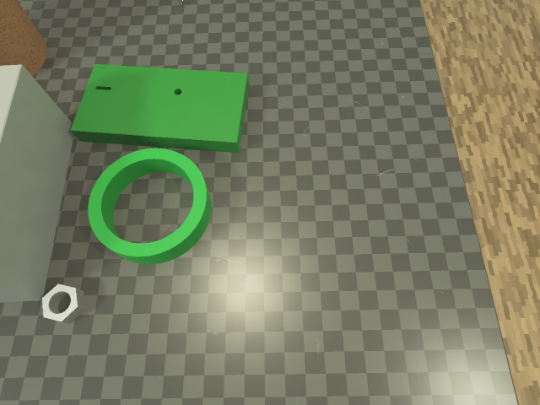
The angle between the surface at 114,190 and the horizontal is 90 degrees.
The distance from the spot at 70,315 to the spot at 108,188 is 103mm.
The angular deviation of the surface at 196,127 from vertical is 90 degrees.
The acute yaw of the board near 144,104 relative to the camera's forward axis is 81 degrees.
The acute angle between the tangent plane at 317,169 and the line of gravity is 90 degrees.
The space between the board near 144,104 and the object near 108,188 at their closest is 15mm.
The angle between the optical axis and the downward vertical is 24 degrees.
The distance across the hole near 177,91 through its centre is 8mm.
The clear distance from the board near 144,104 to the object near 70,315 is 137mm.
